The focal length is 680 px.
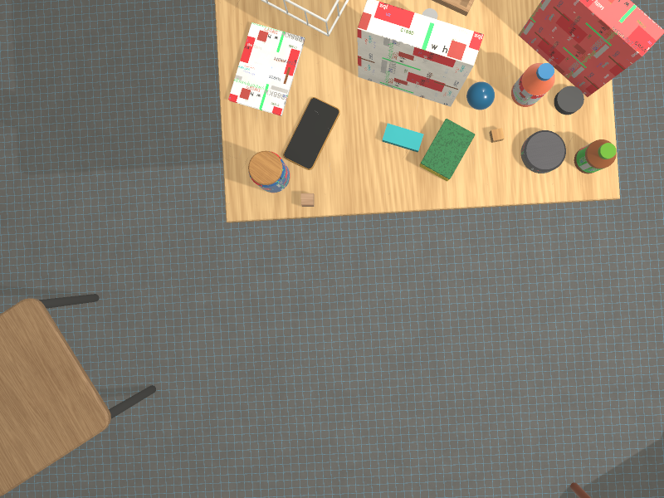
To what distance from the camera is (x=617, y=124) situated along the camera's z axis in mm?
2331

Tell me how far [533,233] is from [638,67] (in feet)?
2.215

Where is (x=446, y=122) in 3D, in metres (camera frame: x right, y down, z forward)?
(0.234, -0.258, 1.383)

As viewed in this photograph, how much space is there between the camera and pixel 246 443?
7.740 ft

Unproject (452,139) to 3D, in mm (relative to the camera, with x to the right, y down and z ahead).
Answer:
(246, -224, 1382)

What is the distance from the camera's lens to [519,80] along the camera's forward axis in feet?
4.403

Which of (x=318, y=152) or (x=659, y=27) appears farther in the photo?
(x=318, y=152)

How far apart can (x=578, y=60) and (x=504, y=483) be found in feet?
5.065

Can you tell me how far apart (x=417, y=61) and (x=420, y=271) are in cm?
122.6

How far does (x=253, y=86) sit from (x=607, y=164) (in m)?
0.733

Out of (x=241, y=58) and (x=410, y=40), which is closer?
(x=410, y=40)

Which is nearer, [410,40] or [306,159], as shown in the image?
[410,40]

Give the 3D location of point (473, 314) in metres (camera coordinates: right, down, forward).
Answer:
(0.487, 0.227, 2.336)

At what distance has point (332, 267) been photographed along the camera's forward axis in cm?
236.1

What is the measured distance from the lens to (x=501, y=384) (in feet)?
7.630

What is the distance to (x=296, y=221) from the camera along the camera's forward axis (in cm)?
237.1

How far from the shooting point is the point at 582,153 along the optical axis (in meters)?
1.359

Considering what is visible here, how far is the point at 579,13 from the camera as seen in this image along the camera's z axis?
3.853 ft

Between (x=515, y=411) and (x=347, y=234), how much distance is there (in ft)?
2.737

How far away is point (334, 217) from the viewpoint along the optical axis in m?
2.365

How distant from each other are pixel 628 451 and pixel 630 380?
9.38 inches
